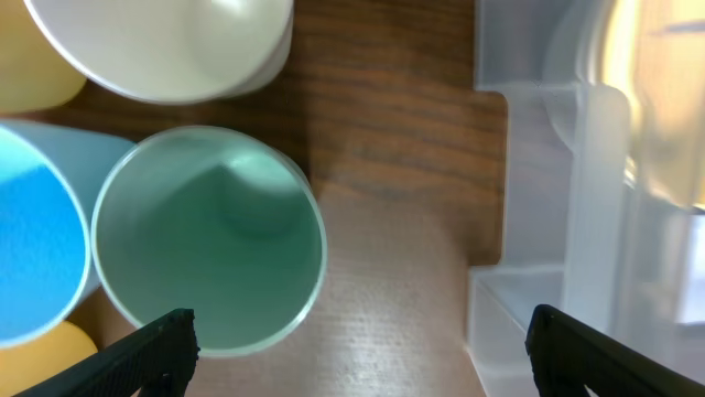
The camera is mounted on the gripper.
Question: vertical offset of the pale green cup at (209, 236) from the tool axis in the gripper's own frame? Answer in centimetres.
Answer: down by 2.2cm

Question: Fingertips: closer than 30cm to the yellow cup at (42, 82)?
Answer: yes

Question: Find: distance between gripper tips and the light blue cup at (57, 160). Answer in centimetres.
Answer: 10.2cm

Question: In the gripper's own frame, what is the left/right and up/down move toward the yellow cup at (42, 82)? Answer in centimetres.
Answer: left by 13.1cm, up by 5.1cm

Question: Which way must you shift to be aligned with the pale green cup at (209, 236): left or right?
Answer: left

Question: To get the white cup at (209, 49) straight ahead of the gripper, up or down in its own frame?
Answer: up

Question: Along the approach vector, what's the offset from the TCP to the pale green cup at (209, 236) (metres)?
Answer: 0.079m

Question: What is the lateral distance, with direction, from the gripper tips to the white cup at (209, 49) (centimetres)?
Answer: left by 7.2cm

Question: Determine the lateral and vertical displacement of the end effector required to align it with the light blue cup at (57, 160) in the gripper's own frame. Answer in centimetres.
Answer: left by 9.1cm, up by 3.5cm

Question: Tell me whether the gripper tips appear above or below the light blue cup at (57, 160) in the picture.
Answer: below

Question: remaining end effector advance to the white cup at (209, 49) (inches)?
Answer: 4.8in

